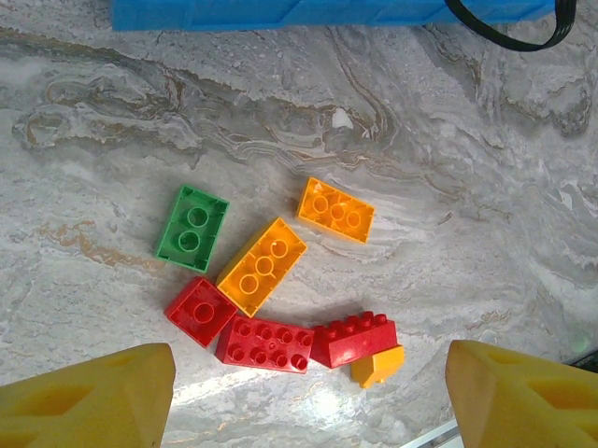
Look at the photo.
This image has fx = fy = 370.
Q: Which side edge of the image does the chunky red brick seen at x=353, y=338 manage to be nearer to than the square red brick seen at x=201, y=310, left or right?
A: right
Q: Would 'it's to the right of the chunky red brick seen at x=353, y=338' be a correct hint for locating the long orange brick seen at x=263, y=266 in this photo?
A: no
Q: In normalised coordinates running from -1 at the right edge to +1 at the left edge, is the square red brick seen at x=201, y=310's horizontal coordinate positive or negative?
A: positive
Q: Turn the image upside down: which of the green brick seen at x=192, y=229 or the square red brick seen at x=201, y=310 would now appear higher?
A: the square red brick
